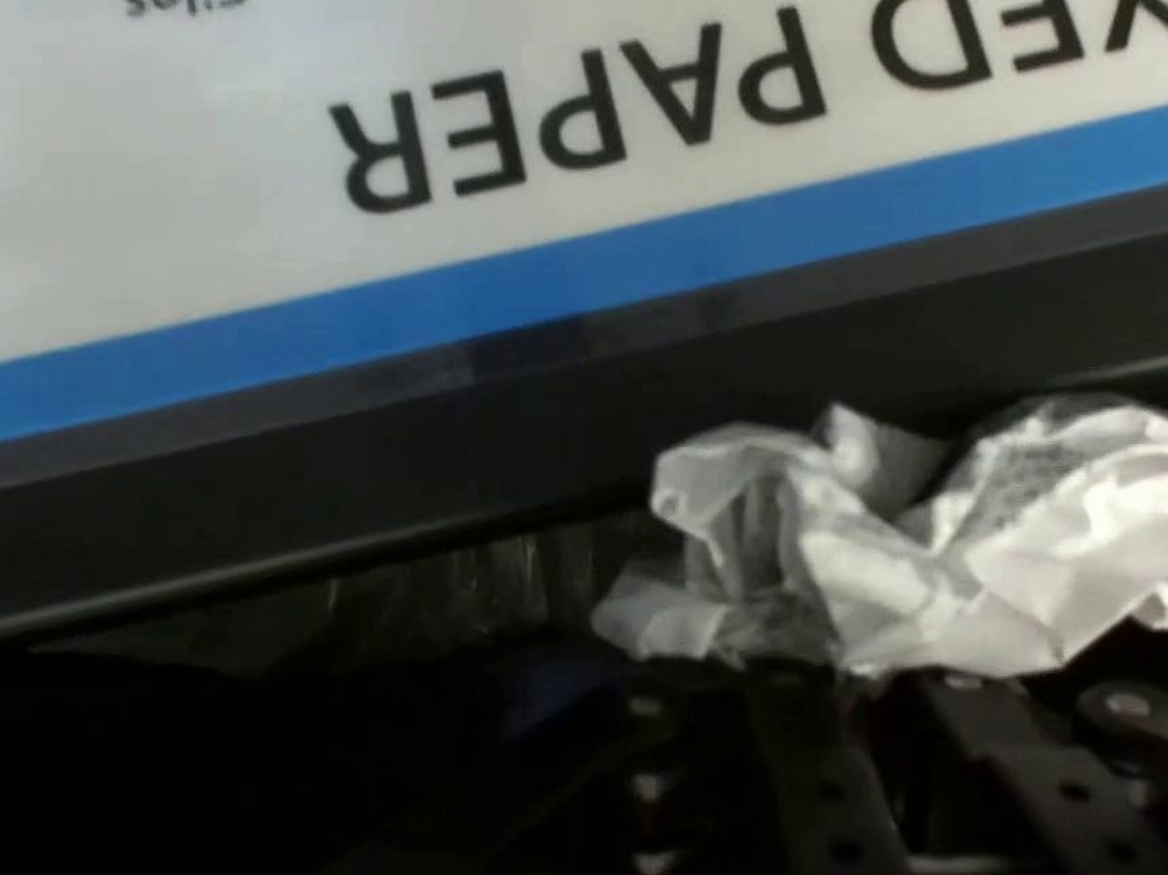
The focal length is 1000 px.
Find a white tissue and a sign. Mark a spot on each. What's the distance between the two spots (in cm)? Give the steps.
White tissue: pixel (912, 594), depth ≈ 12.8 cm
Sign: pixel (252, 192), depth ≈ 13.7 cm
Offset in the image plane ≈ 10.3 cm
Depth offset = 13.7 - 12.8 = 0.9 cm
Total distance = √(offset in the image plane² + depth offset²) = √(10.3² + 0.9²) = 10.3 cm
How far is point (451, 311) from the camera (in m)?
0.133
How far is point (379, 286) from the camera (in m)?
0.134
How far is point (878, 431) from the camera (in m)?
0.132
